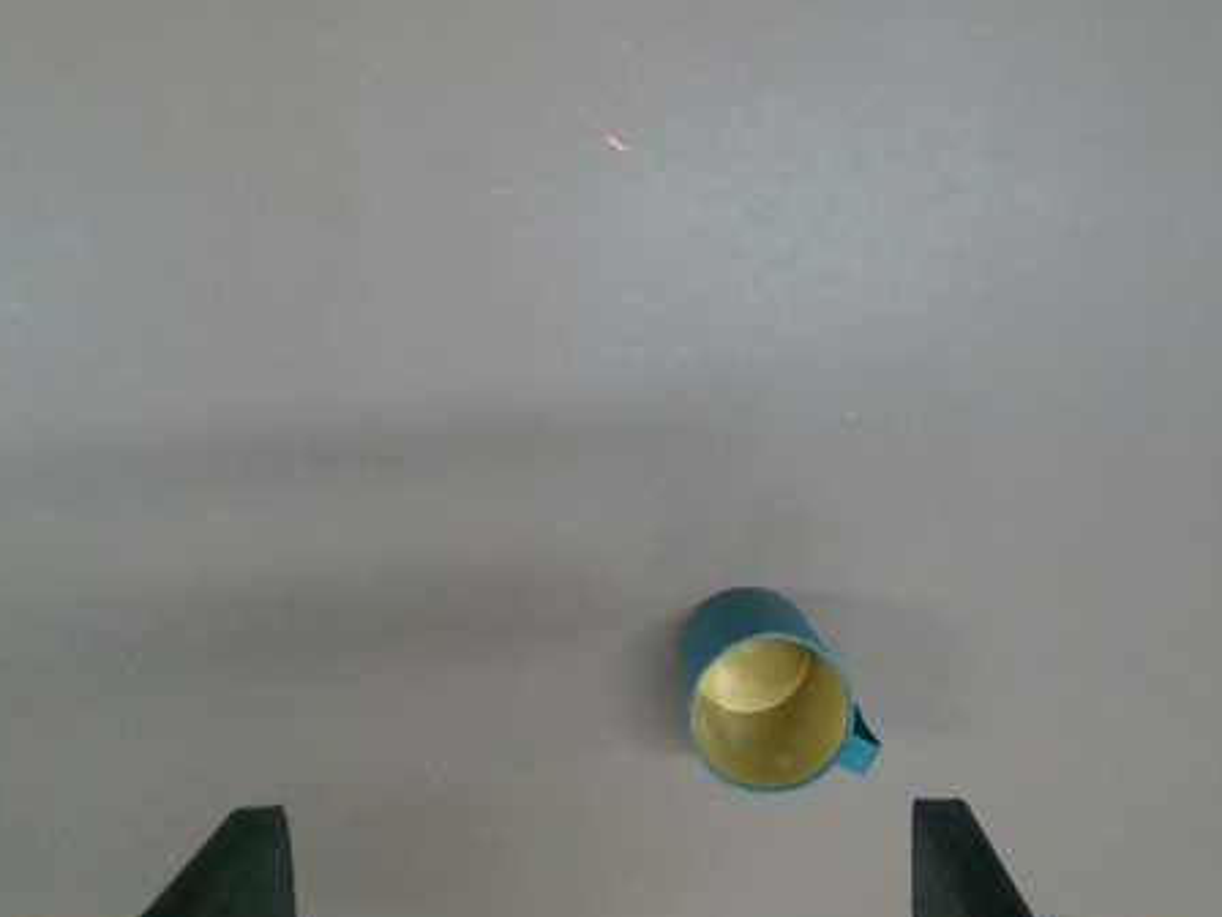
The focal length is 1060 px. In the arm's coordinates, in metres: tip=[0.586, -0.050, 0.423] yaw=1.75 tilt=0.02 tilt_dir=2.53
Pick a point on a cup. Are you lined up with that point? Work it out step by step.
Cup: at (778, 719)
Spot straight below the gripper: (636, 466)
Gap right in the picture ≈ 0.077 m
Gap up in the picture ≈ -0.139 m
Picture right, in the arm's axes = (cos(yaw), sin(yaw)) = (cos(1.75), sin(1.75)) = (-0.178, 0.984)
Picture up, in the arm's axes = (-sin(yaw), cos(yaw)) = (-0.984, -0.178)
Move = gap right · picture right + gap up · picture up = 0.077 · (-0.178, 0.984) + (-0.139) · (-0.984, -0.178) = (0.123, 0.101) m
New position = tip + move = (0.586, -0.050) + (0.123, 0.101) = (0.709, 0.051) m
Length of the move = √(0.123² + 0.101²) = 0.159 m
Lined up (within 0.02 m)? 0.159 ≥ 0.02, so no
